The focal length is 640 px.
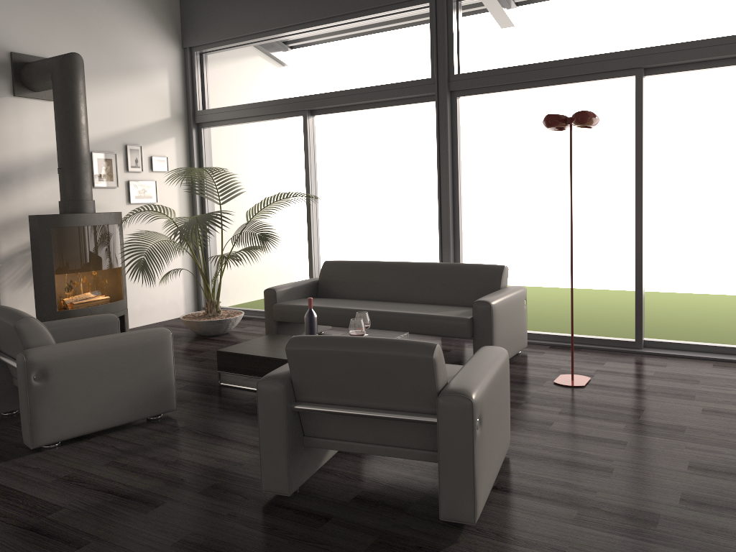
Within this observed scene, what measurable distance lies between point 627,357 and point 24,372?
411cm

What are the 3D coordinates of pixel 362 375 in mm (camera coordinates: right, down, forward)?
(-22, 499, 2557)

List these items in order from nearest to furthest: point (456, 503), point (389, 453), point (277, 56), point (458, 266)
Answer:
point (456, 503)
point (389, 453)
point (458, 266)
point (277, 56)

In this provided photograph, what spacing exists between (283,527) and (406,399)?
69cm

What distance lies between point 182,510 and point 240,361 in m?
1.75

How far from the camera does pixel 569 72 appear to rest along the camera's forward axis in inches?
202

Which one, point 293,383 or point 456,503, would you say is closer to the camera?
point 456,503

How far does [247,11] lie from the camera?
22.1 ft

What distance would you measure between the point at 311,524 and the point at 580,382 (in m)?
2.41

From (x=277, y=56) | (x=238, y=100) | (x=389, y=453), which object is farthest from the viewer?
(x=277, y=56)

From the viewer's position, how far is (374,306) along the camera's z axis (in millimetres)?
5098

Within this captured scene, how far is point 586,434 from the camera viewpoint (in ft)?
11.0

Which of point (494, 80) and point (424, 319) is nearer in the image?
point (424, 319)

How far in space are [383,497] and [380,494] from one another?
0.11 feet

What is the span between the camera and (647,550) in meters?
2.26

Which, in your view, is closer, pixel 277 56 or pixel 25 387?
pixel 25 387

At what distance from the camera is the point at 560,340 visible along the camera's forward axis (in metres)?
5.40

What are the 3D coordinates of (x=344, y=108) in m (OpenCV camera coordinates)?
(-0.24, -1.44, 6.41)

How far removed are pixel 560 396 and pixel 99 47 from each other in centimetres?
544

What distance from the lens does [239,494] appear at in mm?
2797

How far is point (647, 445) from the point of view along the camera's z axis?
3.20 m

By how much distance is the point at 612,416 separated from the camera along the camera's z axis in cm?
362

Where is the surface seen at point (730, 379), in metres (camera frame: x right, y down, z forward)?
(2.42, 0.86, 4.24)
